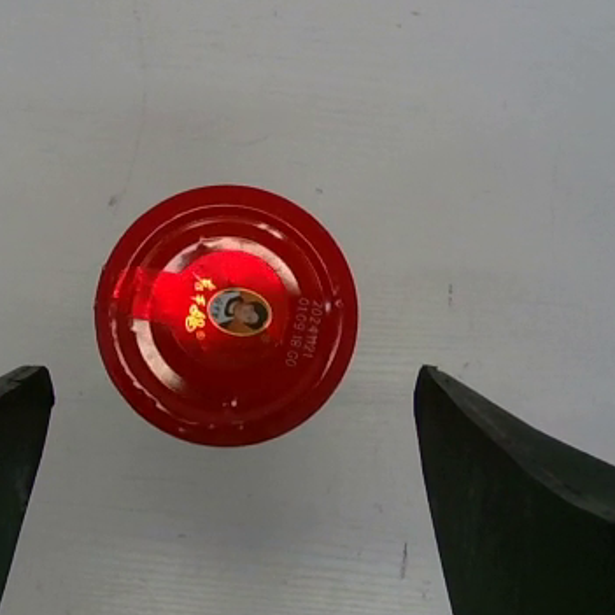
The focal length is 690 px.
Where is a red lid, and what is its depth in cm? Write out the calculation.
Position in the image: (226, 296)
Endpoints: (95, 316), (356, 316)
Size in pixels = 356 - 95 = 261 px
True size ≈ 6.4 cm
Depth = focal length * true size / size in pixels = 690 * 6.4 / 261 = 16.9 cm
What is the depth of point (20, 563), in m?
0.295
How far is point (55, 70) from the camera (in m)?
0.312
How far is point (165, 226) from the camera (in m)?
0.171
